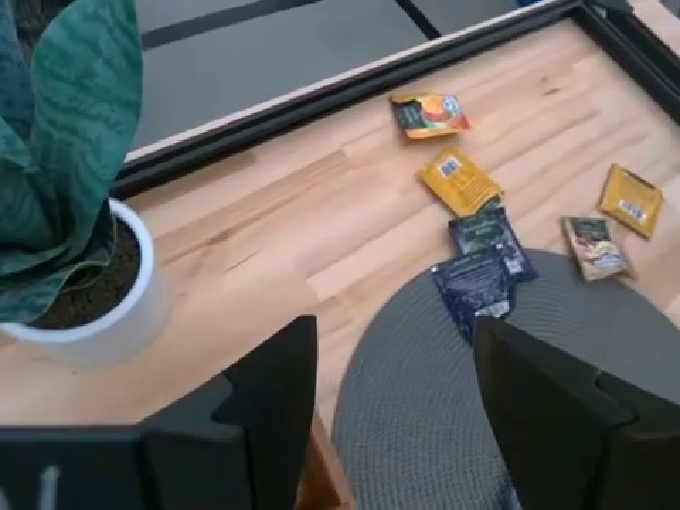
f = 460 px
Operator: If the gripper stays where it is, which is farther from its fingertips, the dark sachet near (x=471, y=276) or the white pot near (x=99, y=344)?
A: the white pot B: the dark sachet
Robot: B
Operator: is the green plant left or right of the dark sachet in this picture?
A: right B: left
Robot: B
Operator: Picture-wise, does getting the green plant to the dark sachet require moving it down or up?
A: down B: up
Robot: A
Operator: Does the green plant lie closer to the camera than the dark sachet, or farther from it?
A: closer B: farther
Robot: A
